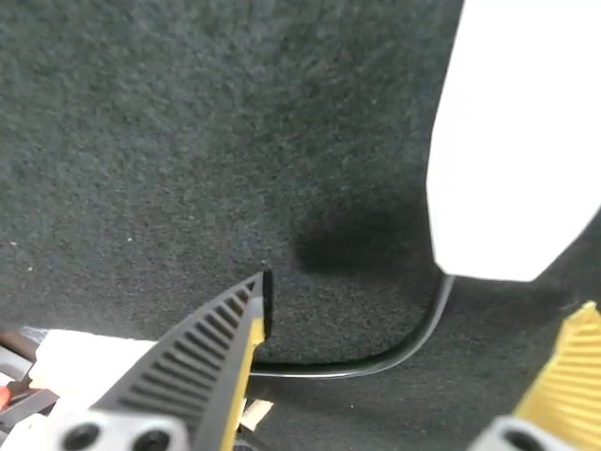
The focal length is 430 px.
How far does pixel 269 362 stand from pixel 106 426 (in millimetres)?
113

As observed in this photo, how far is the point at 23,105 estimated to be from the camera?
10.9 centimetres

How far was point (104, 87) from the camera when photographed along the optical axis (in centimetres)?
10.0

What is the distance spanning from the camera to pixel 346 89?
88mm

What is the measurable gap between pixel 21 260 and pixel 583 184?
0.17 metres

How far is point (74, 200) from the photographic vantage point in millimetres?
130

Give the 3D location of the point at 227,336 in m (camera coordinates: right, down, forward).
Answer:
(-0.014, 0.026, 0.097)

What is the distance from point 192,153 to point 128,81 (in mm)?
22

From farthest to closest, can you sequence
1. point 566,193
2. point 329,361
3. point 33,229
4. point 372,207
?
point 329,361 > point 33,229 > point 372,207 > point 566,193

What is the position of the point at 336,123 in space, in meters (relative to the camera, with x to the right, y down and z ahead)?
(0.010, -0.022, 0.094)

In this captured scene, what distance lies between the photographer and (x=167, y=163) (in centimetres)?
11.2

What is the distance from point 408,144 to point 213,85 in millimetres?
45

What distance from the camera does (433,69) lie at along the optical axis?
0.268 ft

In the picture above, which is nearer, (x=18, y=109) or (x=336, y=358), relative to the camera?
(x=18, y=109)

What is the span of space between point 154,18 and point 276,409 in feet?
0.62

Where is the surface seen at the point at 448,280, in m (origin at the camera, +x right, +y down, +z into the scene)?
(0.044, 0.016, 0.120)

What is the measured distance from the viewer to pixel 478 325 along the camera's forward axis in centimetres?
13.2

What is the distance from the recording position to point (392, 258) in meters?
0.12

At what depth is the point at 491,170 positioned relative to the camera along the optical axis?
0.214 ft

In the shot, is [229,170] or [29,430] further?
[29,430]

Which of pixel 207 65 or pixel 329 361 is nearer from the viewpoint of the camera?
pixel 207 65

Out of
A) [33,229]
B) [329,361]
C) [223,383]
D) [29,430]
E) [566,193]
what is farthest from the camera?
[29,430]
